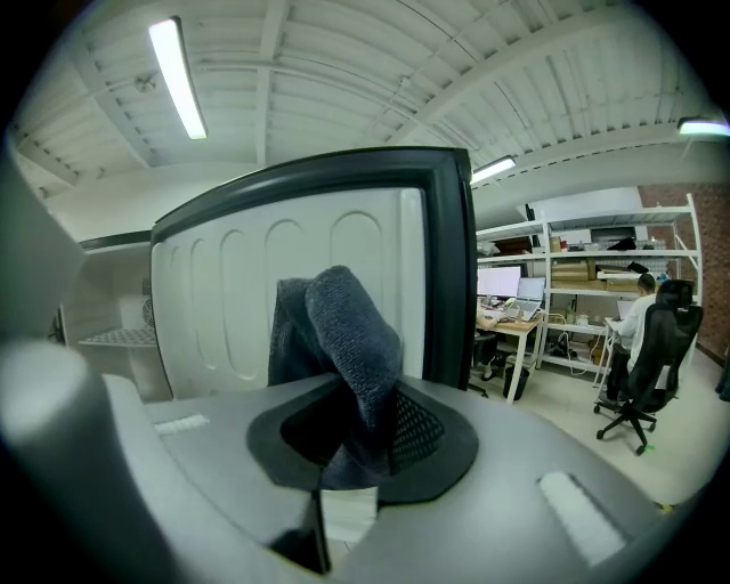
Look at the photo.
From the lens, pixel column 517, row 376 is about 1.160 meters away.
As the crow flies, pixel column 288, row 151 to pixel column 423, row 397 is 2.817 meters.
The image puts the dark blue cloth seen at column 341, row 332 at a depth of 0.085 meters.
When pixel column 480, row 366 and pixel column 299, row 187 are compared by camera distance, the farther is pixel column 480, row 366.
A string stretched from the dark blue cloth seen at column 341, row 332 to pixel column 480, row 366 would measure 2.541 meters.
Judging by eye, pixel column 423, row 397 is 0.072 meters from the camera.
From the lens, pixel column 495, row 207 is about 2.628 meters away.
In this photo, of pixel column 288, row 151 and pixel column 325, row 220, the more distant one is pixel column 288, row 151.
